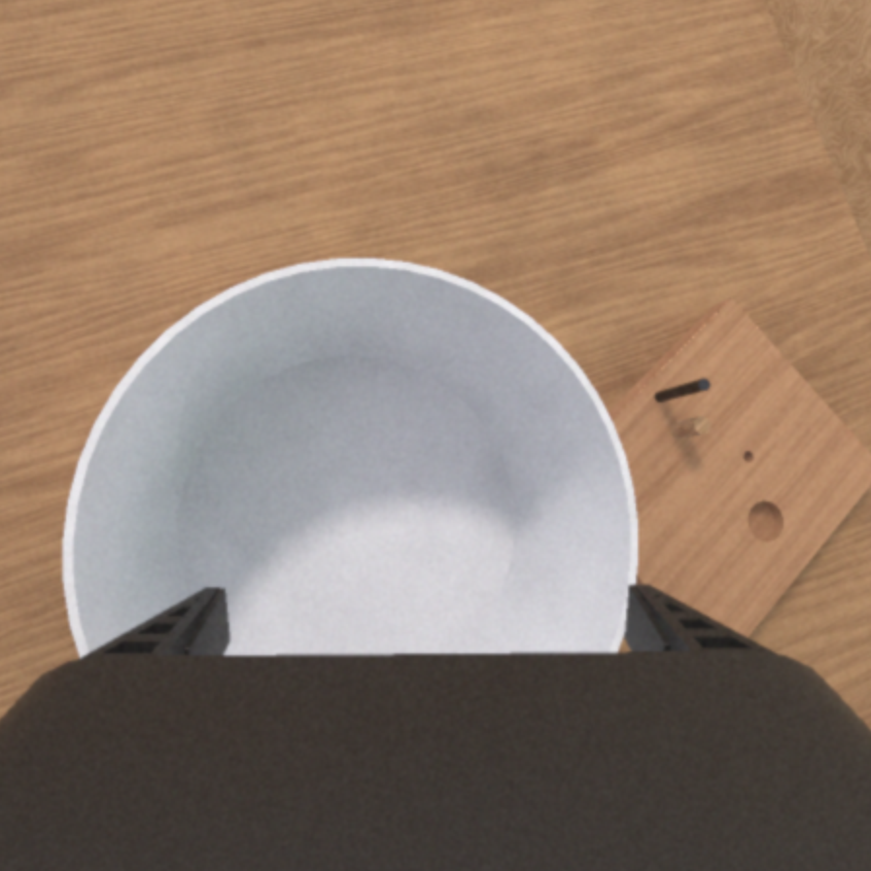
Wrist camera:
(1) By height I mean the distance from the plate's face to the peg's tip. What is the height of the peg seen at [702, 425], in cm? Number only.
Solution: 2.2
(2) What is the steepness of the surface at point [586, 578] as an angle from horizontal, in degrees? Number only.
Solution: 86
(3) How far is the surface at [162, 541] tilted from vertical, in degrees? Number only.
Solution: 8
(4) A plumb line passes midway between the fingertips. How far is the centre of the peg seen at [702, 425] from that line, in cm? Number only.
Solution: 17.5
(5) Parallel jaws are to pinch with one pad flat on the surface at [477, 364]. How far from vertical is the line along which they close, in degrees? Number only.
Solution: 84
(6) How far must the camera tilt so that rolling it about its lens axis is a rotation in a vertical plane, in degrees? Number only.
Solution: 78
